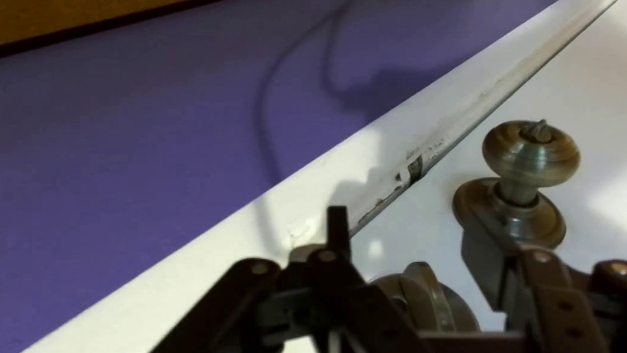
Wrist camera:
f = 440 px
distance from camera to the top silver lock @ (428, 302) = 19.3 cm
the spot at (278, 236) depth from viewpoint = 23.1 cm
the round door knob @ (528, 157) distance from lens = 23.7 cm
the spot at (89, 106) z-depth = 36.5 cm
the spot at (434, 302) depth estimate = 19.6 cm
